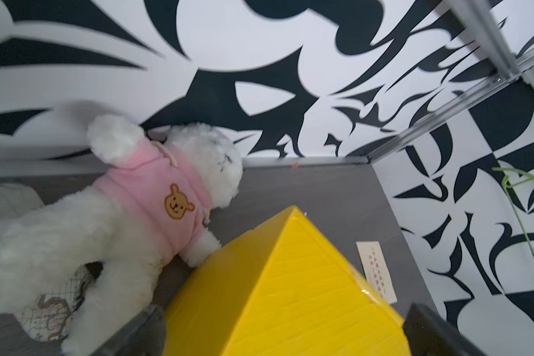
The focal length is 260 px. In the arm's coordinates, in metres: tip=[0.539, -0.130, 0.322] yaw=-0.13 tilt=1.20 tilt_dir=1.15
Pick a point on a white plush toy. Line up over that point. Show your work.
White plush toy: pixel (135, 218)
Going straight down, the gripper lands at: (205, 338)
Offset right in the image ≈ -0.045 m
Offset up in the image ≈ 0.111 m
Image right, in the arm's axes = (cos(yaw), sin(yaw)) = (cos(-0.13), sin(-0.13)) = (0.992, -0.130)
Image up, in the arm's axes = (-sin(yaw), cos(yaw)) = (0.130, 0.992)
Move = offset right · image right + offset up · image up = -0.045 · (0.992, -0.130) + 0.111 · (0.130, 0.992) = (-0.030, 0.116) m
New position = tip + move = (0.539, -0.130) + (-0.030, 0.116) = (0.509, -0.014) m
Length of the move = √((-0.030)² + 0.116²) = 0.120 m
Lined up before moving (within 0.02 m)? 0.120 ≥ 0.02, so no
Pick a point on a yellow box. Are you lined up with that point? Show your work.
Yellow box: pixel (286, 337)
Going straight down, the gripper lands at: (205, 338)
Offset right in the image ≈ 0.060 m
Offset up in the image ≈ 0.004 m
Image right, in the arm's axes = (cos(yaw), sin(yaw)) = (cos(-0.13), sin(-0.13)) = (0.992, -0.130)
Image up, in the arm's axes = (-sin(yaw), cos(yaw)) = (0.130, 0.992)
Move = offset right · image right + offset up · image up = 0.060 · (0.992, -0.130) + 0.004 · (0.130, 0.992) = (0.060, -0.004) m
New position = tip + move = (0.539, -0.130) + (0.060, -0.004) = (0.599, -0.134) m
Length of the move = √(0.060² + (-0.004)²) = 0.060 m
Lined up (within 0.02 m)? 0.060 ≥ 0.02, so no
